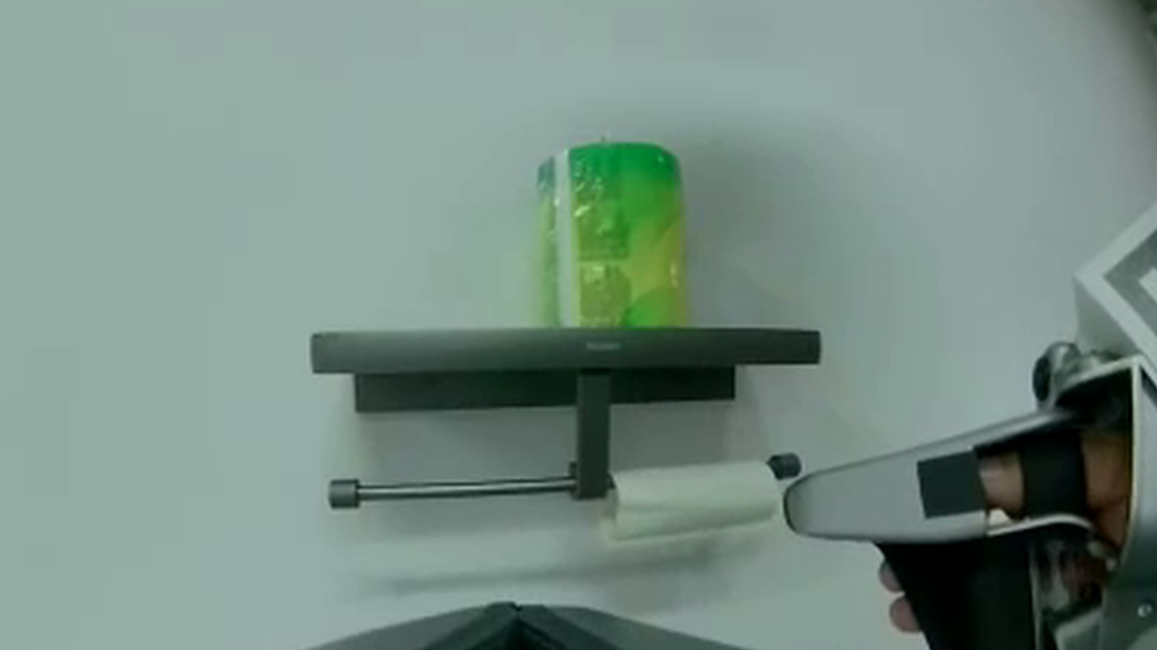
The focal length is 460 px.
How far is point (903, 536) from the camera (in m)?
0.116
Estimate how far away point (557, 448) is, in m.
0.321
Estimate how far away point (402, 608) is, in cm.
31.3
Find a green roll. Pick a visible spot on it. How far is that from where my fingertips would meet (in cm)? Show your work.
Where the fingertips would meet: at (546, 602), depth ≈ 11.0 cm
Green roll: at (608, 201), depth ≈ 22.7 cm
Ahead = object depth - fingertip depth = 22.7 - 11.0 = 11.7 cm
Right of the fingertips ≈ 4.1 cm
Down from the fingertips ≈ -15.3 cm
Distance = sqrt(ahead^2 + right^2 + down^2) = sqrt(11.7^2 + 4.1^2 + (-15.3)^2) = 19.7 cm
